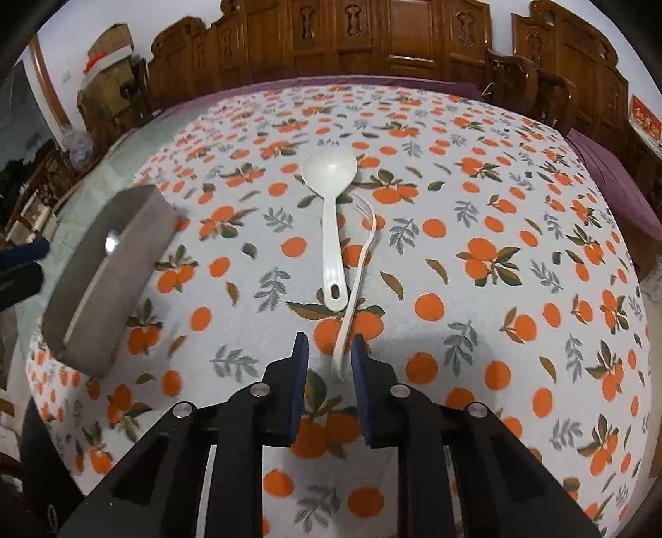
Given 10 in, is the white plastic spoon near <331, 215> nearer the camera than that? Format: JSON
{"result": true}
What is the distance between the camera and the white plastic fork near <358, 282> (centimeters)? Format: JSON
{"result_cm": 17.6}
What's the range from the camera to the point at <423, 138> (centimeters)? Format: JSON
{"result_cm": 28.1}
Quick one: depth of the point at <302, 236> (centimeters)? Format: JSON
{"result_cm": 21.1}
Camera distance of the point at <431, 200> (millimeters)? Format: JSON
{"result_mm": 217}
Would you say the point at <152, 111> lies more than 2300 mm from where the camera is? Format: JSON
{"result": false}
